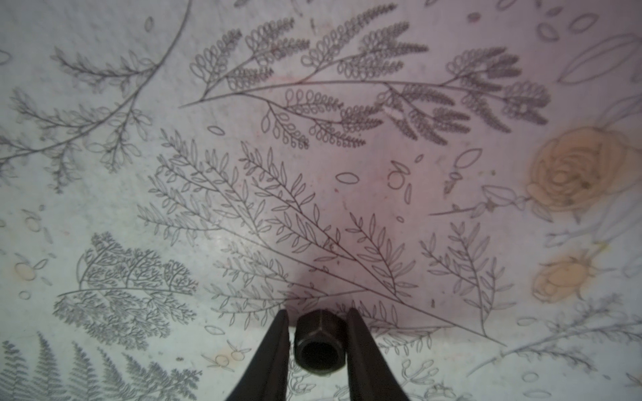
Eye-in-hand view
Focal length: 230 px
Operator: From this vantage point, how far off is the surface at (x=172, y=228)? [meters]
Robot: 0.09 m.
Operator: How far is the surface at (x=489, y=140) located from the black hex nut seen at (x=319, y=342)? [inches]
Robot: 4 in.
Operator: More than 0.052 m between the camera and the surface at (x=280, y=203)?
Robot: Yep.
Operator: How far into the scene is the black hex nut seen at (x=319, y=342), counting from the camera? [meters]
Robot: 0.09 m.
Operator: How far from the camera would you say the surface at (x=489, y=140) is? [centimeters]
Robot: 7 cm.
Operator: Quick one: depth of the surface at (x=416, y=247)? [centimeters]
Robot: 8 cm.
